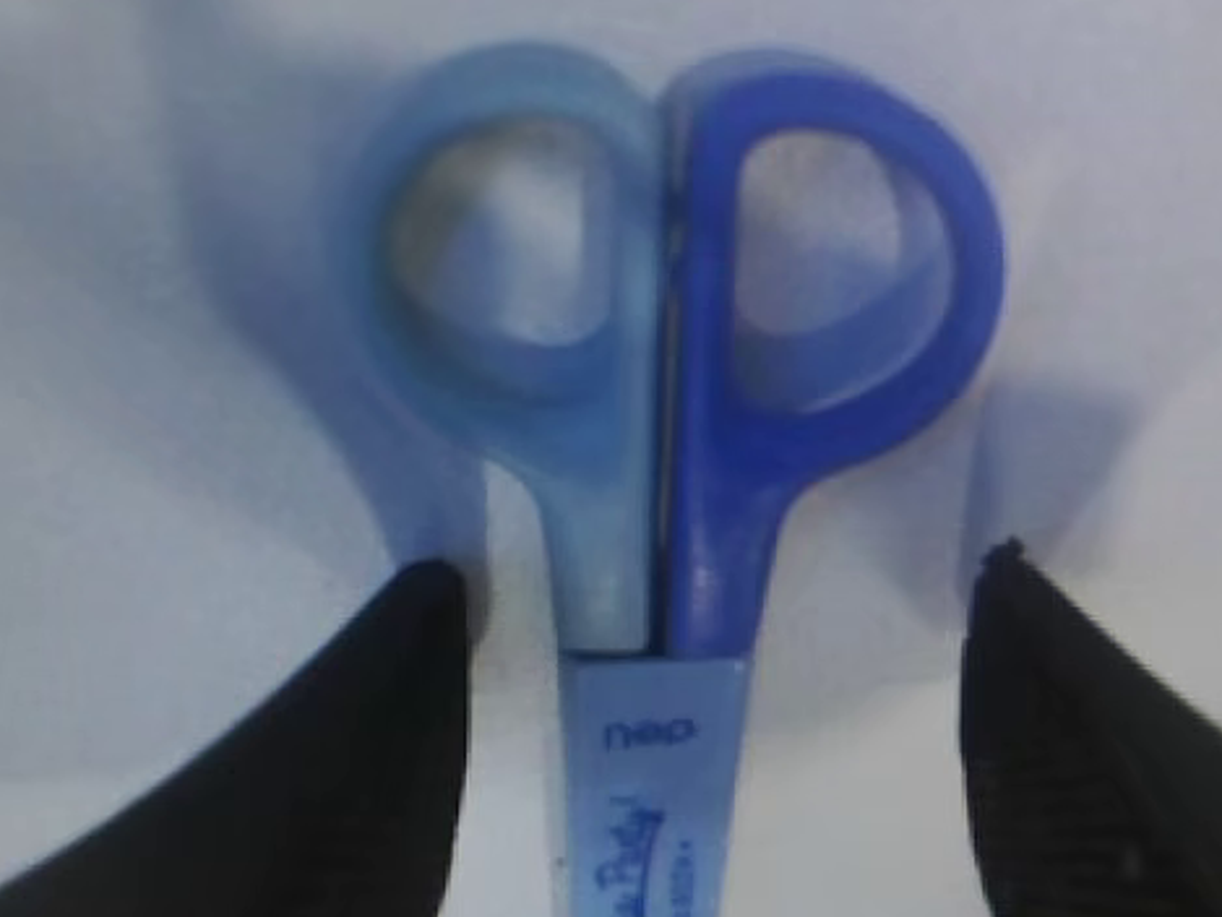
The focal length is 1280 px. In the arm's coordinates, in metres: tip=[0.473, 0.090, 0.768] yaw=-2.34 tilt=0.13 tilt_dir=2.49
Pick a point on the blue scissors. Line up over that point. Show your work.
Blue scissors: at (655, 462)
Where the gripper would land: (719, 653)
Error right in the picture ≈ -0.006 m
Error up in the picture ≈ 0.023 m
Picture right, in the arm's axes = (cos(yaw), sin(yaw)) = (cos(-2.34), sin(-2.34)) = (-0.696, -0.718)
Picture up, in the arm's axes = (-sin(yaw), cos(yaw)) = (0.718, -0.696)
Move = error right × picture right + error up × picture up = -0.006 × (-0.696, -0.718) + 0.023 × (0.718, -0.696) = (0.021, -0.012) m
New position = tip + move = (0.473, 0.090) + (0.021, -0.012) = (0.494, 0.078) m
Distance to move = √(0.021² + (-0.012)²) = 0.024 m
Lined up before the move (within 0.02 m)? 0.024 ≥ 0.02, so no
